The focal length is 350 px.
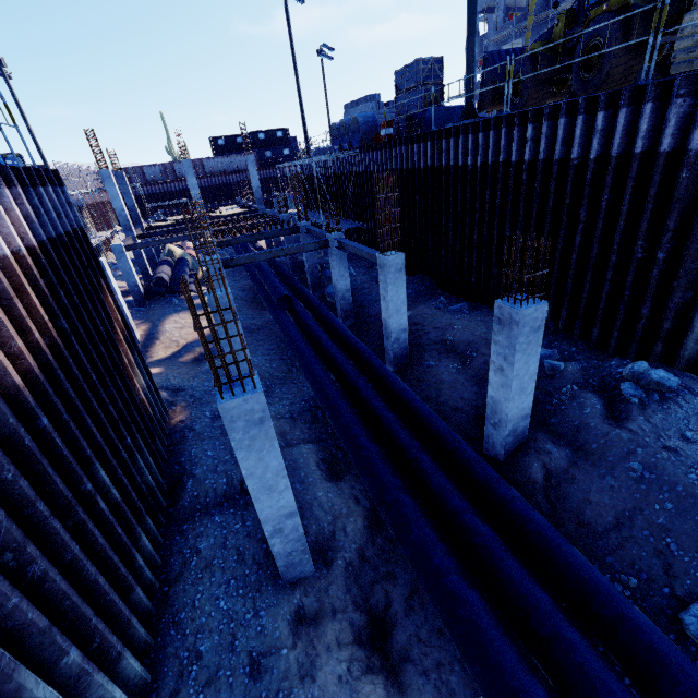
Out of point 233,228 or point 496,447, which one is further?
point 233,228

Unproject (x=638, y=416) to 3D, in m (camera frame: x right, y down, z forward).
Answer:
(5.83, 1.35, 7.03)

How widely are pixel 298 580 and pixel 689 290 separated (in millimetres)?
9925

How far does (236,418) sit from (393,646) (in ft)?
16.9

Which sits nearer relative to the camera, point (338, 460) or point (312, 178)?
point (338, 460)

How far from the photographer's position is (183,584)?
677 centimetres

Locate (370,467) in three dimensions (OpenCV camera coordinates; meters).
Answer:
(0.43, 2.37, 6.99)

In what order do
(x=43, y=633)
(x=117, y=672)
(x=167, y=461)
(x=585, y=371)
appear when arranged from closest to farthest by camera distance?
(x=43, y=633) → (x=117, y=672) → (x=585, y=371) → (x=167, y=461)

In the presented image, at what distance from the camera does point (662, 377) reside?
7.43 metres

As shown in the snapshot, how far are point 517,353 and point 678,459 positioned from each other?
3420 millimetres

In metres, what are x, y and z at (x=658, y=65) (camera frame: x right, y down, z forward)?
(9.30, -8.51, 10.49)

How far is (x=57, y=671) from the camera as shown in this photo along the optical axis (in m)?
3.90

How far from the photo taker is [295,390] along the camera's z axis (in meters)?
13.2

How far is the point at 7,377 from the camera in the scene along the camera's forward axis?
4383 mm

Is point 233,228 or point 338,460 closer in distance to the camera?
point 338,460

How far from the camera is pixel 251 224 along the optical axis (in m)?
22.5

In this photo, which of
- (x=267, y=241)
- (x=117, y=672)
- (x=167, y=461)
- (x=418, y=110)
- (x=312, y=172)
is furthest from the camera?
(x=267, y=241)

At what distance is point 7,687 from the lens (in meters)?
3.21

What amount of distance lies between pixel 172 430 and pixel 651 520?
11426 mm

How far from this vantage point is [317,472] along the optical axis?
8867 millimetres

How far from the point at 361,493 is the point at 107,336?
23.4 ft

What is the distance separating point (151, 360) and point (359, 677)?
51.0 ft

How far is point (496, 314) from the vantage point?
6461 millimetres
